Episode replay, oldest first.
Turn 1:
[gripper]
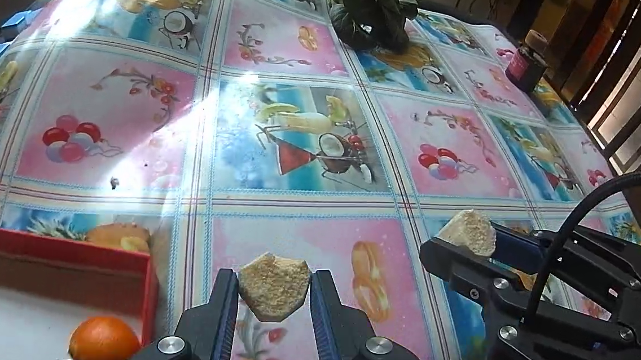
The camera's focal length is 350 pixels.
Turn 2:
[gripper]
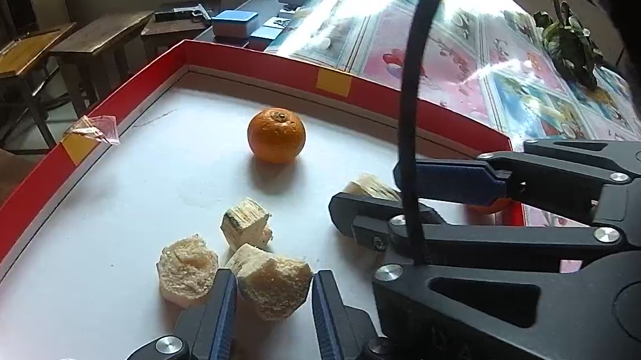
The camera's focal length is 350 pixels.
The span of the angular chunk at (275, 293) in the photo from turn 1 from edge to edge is 2.3 centimeters.
